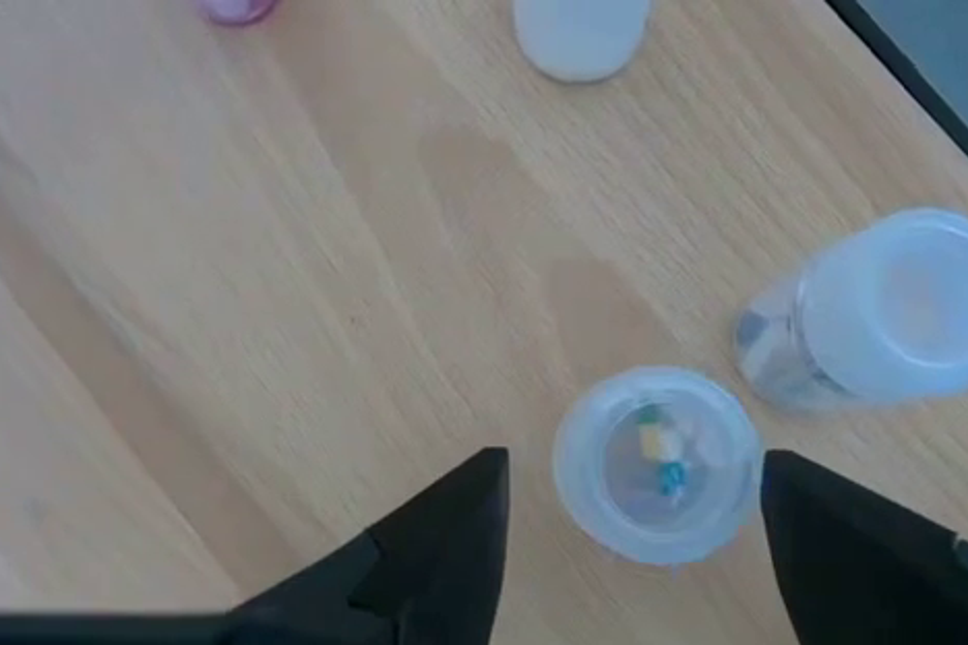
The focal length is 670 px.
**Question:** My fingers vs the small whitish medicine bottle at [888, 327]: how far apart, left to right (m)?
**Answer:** From here, 0.04 m right.

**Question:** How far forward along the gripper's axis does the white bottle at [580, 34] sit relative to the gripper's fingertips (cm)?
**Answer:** 8 cm from the fingertips.

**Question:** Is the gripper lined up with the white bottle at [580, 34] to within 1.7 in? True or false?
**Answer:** False

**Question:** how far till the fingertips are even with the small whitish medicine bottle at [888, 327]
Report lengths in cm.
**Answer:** 1 cm forward.

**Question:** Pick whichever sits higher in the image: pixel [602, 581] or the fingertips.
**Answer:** In the image, the fingertips appear higher than pixel [602, 581].

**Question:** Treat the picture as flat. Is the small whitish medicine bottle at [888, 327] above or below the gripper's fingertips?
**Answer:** The small whitish medicine bottle at [888, 327] appears above the gripper's fingertips in the picture.

